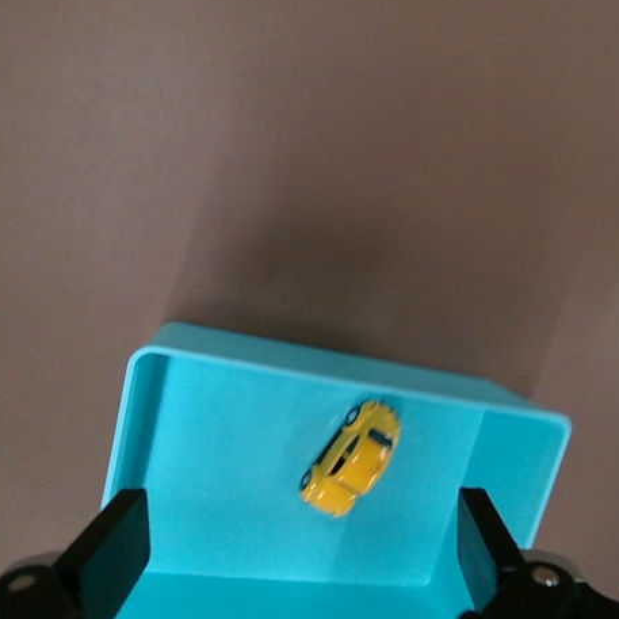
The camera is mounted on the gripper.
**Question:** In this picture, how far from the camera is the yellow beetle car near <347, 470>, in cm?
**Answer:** It's roughly 42.5 centimetres from the lens.

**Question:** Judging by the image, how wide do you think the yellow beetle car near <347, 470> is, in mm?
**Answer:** 49 millimetres

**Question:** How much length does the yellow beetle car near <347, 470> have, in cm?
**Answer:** Looks like 10.3 centimetres.

